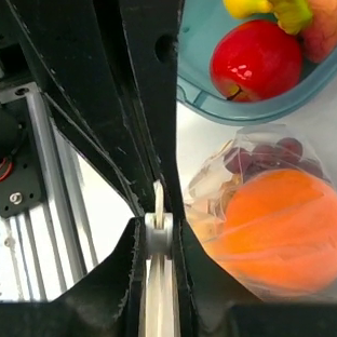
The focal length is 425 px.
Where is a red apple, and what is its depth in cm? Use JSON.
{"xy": [256, 61], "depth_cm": 35.5}
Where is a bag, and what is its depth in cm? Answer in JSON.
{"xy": [218, 193], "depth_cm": 26.5}
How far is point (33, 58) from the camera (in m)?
0.144
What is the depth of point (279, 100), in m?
0.328
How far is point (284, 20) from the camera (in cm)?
33.9
